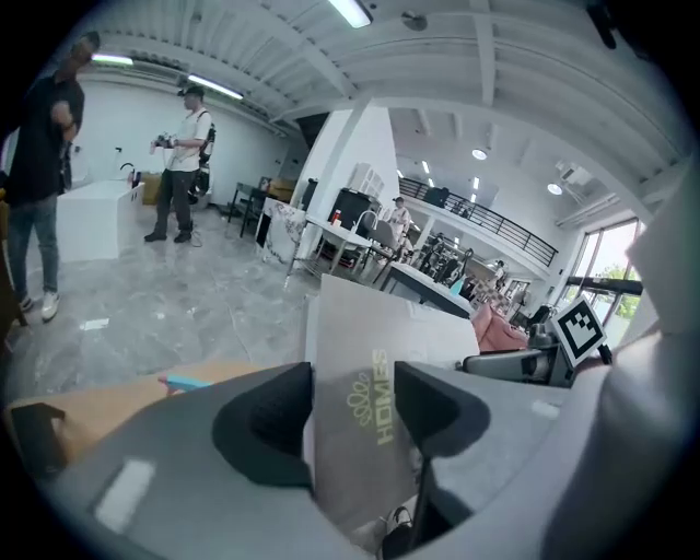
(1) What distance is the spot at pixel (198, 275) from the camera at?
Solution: 1.208 meters
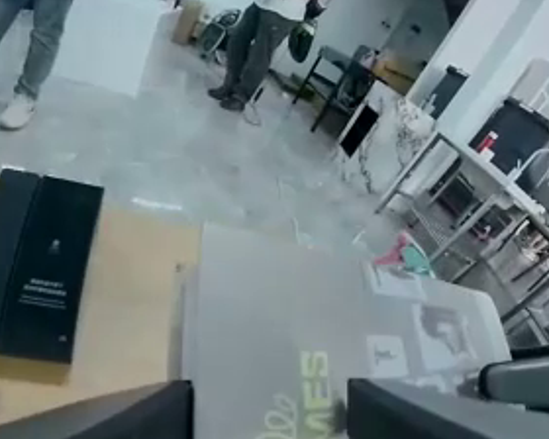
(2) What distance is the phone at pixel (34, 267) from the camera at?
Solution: 0.229 meters
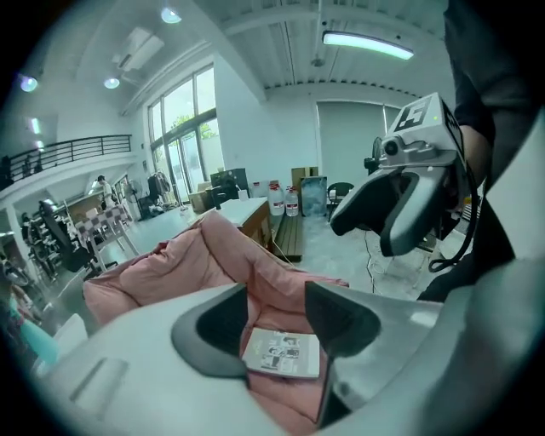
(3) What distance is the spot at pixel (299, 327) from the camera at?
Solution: 0.441 meters
